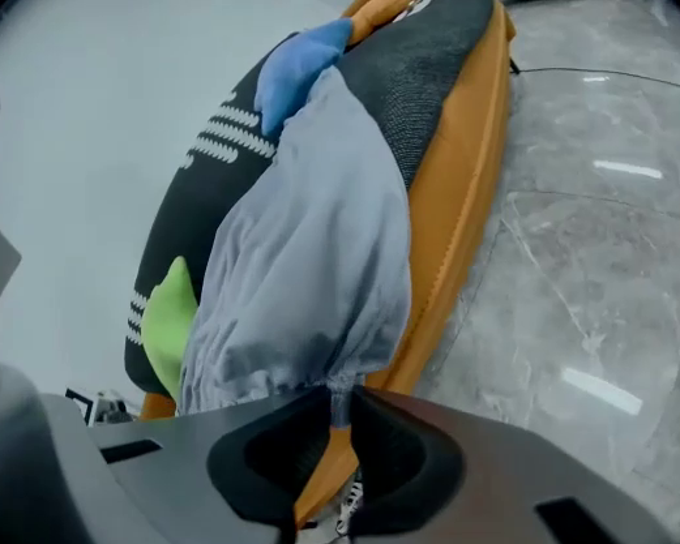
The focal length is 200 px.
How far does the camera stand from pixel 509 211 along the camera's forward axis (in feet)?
1.168

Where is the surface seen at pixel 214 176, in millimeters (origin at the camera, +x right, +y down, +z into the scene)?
(-377, -293, 515)

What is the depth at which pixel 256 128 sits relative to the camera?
20.88 inches

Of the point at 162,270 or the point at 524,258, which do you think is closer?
the point at 524,258

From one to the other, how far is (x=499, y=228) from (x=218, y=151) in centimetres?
78.5

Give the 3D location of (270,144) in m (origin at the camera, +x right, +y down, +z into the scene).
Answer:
(-0.218, -0.409, 0.556)

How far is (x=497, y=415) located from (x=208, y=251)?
0.806 m

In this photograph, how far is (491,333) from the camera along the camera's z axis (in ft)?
1.027

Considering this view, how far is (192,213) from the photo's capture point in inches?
19.94

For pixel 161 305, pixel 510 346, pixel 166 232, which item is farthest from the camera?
pixel 166 232

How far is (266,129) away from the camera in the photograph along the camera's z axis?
0.409 m

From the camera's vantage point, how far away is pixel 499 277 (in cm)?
33.7

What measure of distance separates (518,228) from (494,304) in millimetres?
173

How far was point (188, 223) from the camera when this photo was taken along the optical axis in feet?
1.660

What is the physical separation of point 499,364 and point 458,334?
0.100 m

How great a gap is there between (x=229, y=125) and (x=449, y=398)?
36.85 inches

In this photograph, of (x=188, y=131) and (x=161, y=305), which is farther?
(x=188, y=131)

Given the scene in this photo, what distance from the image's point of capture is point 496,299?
328 millimetres

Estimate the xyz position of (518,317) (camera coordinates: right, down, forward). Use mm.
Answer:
(330, 79, 285)

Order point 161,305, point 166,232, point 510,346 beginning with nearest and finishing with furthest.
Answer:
1. point 510,346
2. point 161,305
3. point 166,232

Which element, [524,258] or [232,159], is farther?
[232,159]

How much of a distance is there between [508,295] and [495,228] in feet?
0.508

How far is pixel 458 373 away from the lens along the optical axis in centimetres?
32.9
